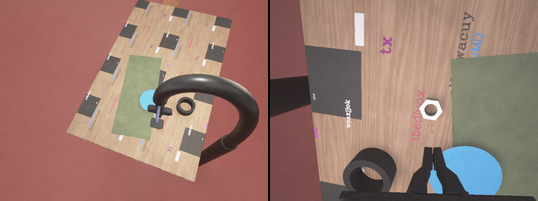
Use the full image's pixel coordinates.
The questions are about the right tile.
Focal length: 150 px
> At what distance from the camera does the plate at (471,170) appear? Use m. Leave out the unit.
0.310
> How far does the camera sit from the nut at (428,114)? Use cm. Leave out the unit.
29.3
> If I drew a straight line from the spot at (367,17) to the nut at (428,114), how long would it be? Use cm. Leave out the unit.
21.0
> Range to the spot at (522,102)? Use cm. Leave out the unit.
25.9
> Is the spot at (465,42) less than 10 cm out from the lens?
no
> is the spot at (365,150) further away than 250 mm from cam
yes
